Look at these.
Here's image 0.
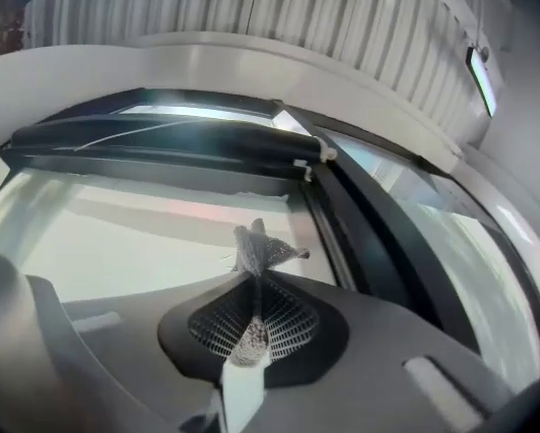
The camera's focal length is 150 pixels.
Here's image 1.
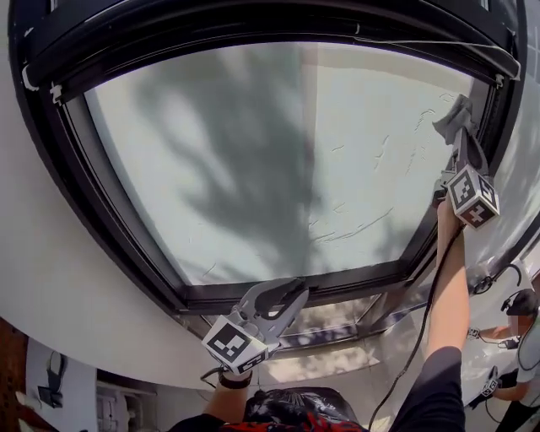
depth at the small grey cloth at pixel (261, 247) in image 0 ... 0.110 metres
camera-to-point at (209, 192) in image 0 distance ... 0.254 metres
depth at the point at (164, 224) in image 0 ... 0.193 metres
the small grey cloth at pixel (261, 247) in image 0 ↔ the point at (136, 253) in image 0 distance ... 0.168 metres
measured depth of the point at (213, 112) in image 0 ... 0.733 metres
